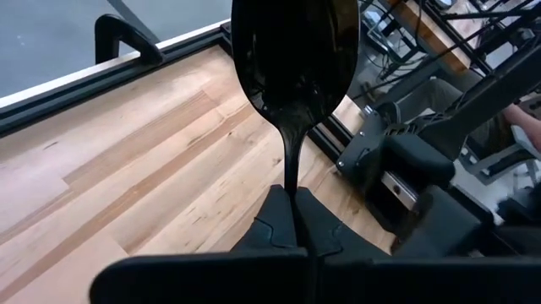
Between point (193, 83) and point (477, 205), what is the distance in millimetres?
407

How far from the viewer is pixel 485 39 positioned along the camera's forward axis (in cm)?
127.1

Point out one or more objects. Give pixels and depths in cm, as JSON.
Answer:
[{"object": "spoon", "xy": [291, 58], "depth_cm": 10.1}]

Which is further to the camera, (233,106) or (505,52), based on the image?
(505,52)

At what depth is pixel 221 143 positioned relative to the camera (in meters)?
0.414

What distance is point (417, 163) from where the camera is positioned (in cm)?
15.3

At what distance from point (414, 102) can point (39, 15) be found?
2.082 m

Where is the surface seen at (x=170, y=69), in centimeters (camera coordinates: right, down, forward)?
(-16.1, -13.4, 43.0)

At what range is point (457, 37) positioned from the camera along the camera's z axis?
4.245 ft

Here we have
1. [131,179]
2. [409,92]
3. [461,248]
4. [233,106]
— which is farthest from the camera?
[409,92]

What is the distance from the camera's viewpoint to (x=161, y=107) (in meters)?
0.393

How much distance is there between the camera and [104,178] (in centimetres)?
31.7

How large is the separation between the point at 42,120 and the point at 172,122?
14.5 centimetres

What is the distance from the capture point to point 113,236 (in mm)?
296

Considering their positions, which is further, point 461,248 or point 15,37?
point 15,37

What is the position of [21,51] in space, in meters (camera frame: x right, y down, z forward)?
(-1.119, -0.461, 1.211)

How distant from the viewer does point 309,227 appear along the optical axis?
0.074 meters

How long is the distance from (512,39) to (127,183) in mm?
1511
